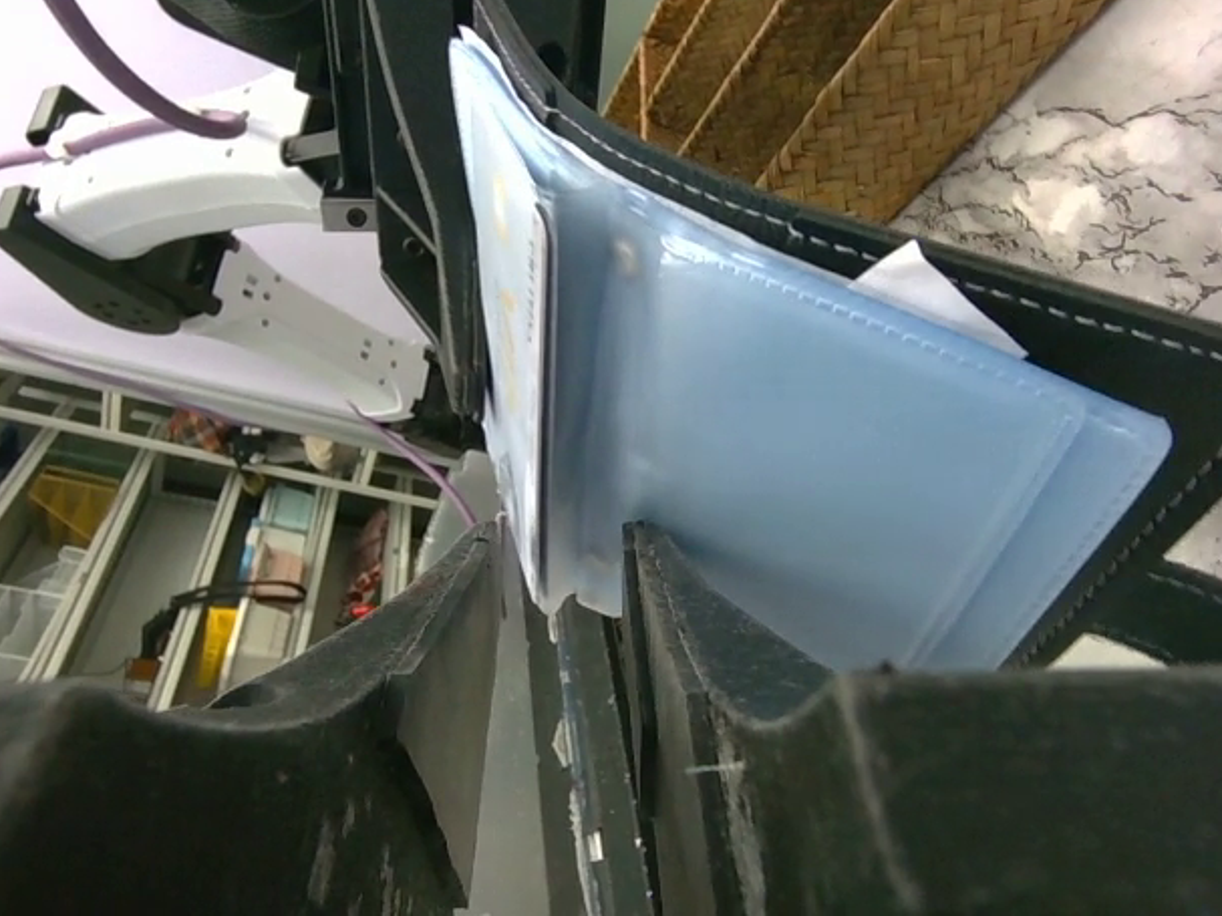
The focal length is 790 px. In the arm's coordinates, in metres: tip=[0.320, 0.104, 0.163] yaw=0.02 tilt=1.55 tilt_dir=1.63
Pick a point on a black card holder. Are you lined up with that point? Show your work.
Black card holder: pixel (1160, 361)
Going straight down, the gripper lands at: (598, 549)
Gap right in the image ≈ 0.086 m
Gap up in the image ≈ -0.012 m, after correcting for the viewing angle (in raw pixels, the point is above the landing spot)
Image right, in the arm's axes = (cos(yaw), sin(yaw)) = (cos(0.02), sin(0.02)) = (1.000, 0.020)
Image up, in the arm's axes = (-sin(yaw), cos(yaw)) = (-0.020, 1.000)
Move = gap right · image right + gap up · image up = 0.086 · (1.000, 0.020) + (-0.012) · (-0.020, 1.000) = (0.086, -0.010) m
Target = tip + move = (0.320, 0.104) + (0.086, -0.010) = (0.406, 0.094) m
Distance to move = √(0.086² + (-0.010)²) = 0.087 m
Lined up (within 0.02 m)? 0.087 ≥ 0.02, so no
